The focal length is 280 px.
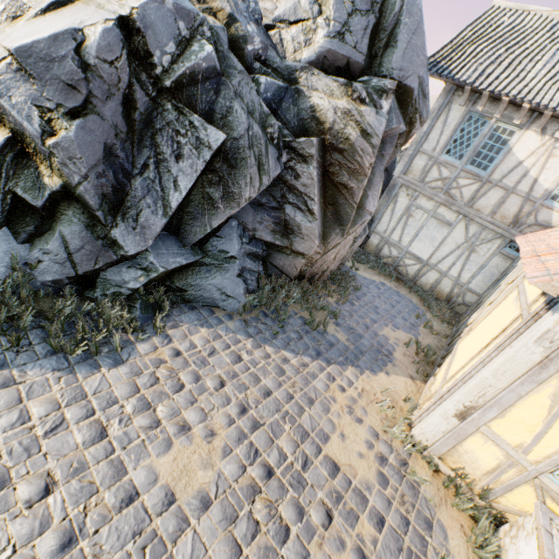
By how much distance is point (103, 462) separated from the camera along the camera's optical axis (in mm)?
2787

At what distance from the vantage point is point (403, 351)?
6.51 m

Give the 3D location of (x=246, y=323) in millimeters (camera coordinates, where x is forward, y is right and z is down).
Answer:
(5164, -605, 815)

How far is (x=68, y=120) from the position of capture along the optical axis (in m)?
3.58

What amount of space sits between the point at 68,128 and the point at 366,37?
5.45 metres

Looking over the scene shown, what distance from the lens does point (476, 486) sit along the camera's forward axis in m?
3.98

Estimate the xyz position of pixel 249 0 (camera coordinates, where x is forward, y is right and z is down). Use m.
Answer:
(5.22, -0.56, -5.21)

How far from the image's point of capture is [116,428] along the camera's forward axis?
10.1ft

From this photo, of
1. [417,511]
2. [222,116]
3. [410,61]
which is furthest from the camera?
[410,61]

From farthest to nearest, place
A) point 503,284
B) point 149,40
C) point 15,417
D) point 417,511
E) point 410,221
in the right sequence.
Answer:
point 410,221 > point 503,284 > point 149,40 > point 417,511 > point 15,417

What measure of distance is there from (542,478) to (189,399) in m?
4.52

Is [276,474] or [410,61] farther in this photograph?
[410,61]

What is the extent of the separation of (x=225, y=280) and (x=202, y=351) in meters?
1.52

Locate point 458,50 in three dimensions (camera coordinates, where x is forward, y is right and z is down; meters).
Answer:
(8.43, 5.41, -6.91)

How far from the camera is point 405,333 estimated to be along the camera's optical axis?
23.8 feet

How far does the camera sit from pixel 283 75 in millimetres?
5395

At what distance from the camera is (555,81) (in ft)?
23.6

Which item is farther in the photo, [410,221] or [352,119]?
[410,221]

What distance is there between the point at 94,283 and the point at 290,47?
5.52m

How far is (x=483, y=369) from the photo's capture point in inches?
150

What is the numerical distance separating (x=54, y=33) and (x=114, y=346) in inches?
156

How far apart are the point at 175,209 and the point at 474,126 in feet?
29.5

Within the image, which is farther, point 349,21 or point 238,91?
point 349,21
